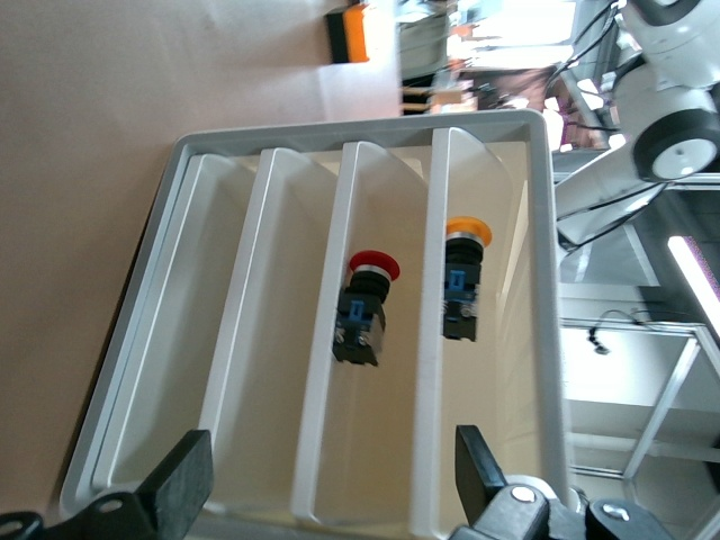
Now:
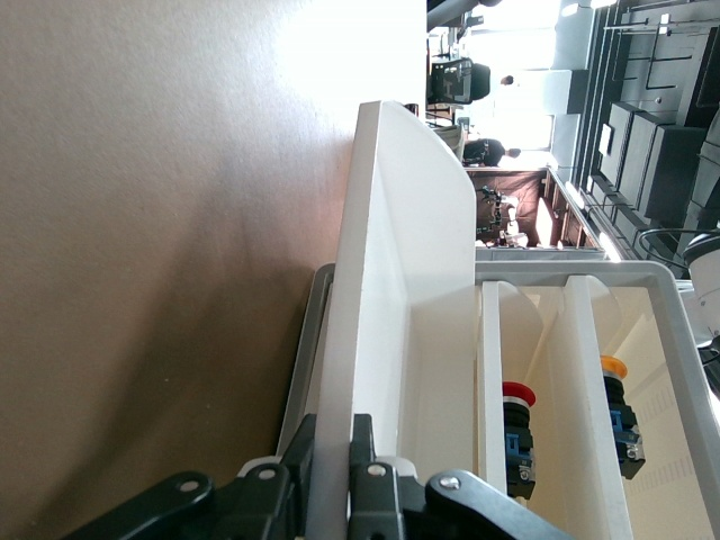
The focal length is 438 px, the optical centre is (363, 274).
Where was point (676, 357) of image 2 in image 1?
[533, 211]
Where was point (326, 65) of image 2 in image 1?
out of view
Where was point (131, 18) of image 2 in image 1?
out of view
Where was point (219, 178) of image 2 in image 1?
out of view
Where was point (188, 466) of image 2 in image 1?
out of view
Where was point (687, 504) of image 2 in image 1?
[519, 360]
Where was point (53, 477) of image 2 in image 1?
out of view
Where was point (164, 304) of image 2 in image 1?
out of view
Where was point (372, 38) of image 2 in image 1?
out of view
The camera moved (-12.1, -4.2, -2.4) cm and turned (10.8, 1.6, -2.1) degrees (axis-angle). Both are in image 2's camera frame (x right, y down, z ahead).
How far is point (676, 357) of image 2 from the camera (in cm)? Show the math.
Same point in image 1: (533, 211)
Lens distortion: small
With the camera's turn undone = (533, 211) rotated by (-10.8, -1.6, 2.1) degrees = (518, 300)
Shift in x = 518 − 676 = -158 px
Pixels from centre = 518 − 363 = 155 px
Depth = (focal length × move right − pixels from centre × move ahead) ÷ shift = (438 × (-12.1) − 155 × (-2.4)) ÷ (-158) = (-5299.8 − (-372)) ÷ (-158) = -4927.8 ÷ (-158) = 31.2 cm
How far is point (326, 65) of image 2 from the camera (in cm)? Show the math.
Same point in image 1: out of view, so can't triangulate
Estimated depth ≈ 40.3 cm
